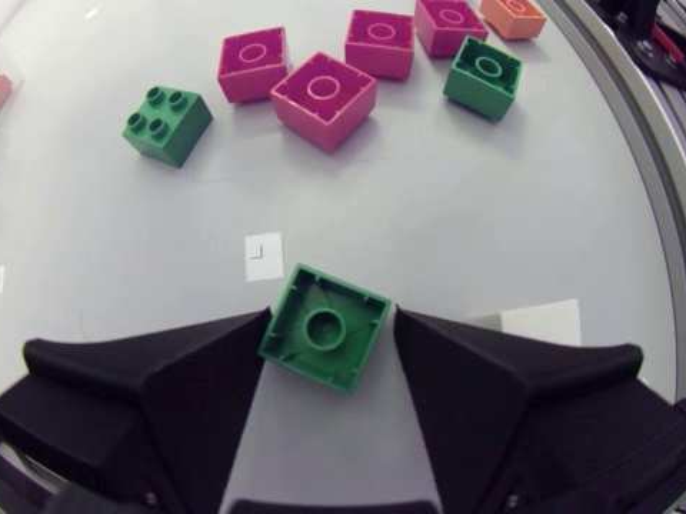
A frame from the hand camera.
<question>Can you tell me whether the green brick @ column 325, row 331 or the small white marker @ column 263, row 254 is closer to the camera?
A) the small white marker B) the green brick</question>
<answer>B)</answer>
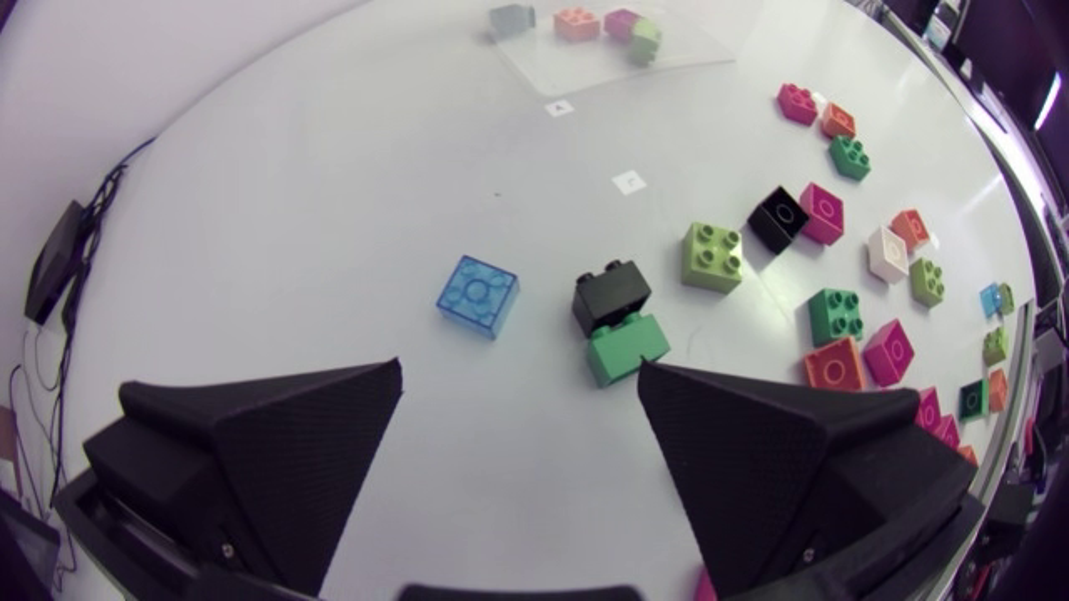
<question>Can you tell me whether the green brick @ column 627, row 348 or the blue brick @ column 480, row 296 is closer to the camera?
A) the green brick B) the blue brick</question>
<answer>A)</answer>
